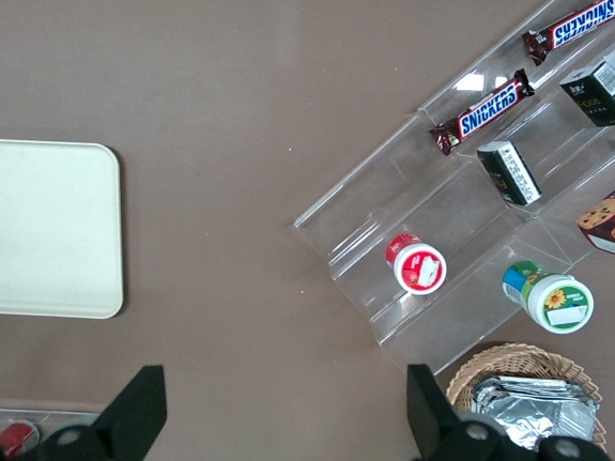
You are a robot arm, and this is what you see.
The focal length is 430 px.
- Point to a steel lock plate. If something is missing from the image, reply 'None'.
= None
- how far away is the surface at (521, 358) from the cream tray at (43, 226)
Answer in centimeters. Roughly is fine. If something is missing from the image, reply 'None'.
= 71
- I want to know how far the surface at (177, 86) is from the camera. Answer in centimeters. Roughly is fine.
= 58
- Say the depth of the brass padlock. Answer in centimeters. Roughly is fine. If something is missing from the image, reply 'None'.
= None
